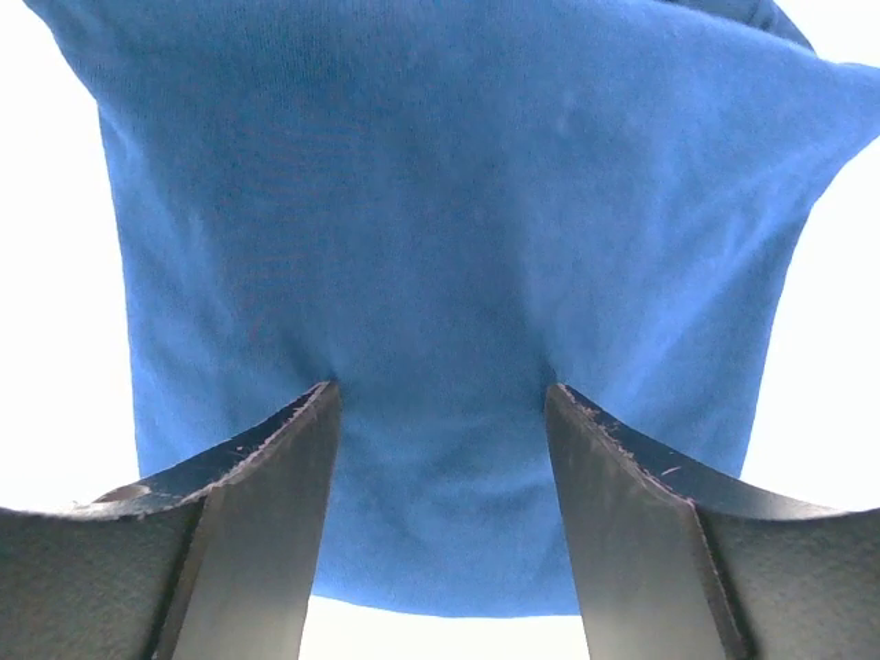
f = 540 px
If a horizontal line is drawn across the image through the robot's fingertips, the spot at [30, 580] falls below it.
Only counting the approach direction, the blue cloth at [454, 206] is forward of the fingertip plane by 23 mm.
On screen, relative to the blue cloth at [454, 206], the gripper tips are lower.
